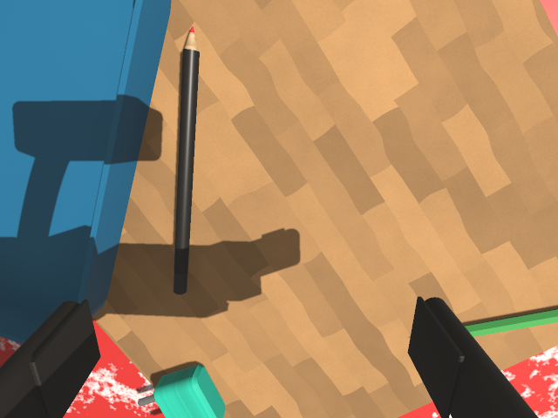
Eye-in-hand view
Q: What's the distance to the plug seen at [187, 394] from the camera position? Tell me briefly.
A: Its depth is about 196 mm.
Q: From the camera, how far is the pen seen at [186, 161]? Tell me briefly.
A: It's about 171 mm away.
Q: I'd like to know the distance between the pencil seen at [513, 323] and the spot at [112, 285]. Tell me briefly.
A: The distance is about 228 mm.
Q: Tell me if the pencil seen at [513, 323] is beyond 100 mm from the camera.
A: yes
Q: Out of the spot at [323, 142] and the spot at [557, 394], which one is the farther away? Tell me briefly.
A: The more distant is the spot at [557, 394].
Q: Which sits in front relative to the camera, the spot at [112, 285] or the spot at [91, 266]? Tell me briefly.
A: The spot at [91, 266] is the nearer one.
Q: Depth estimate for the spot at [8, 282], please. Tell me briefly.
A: About 204 mm.
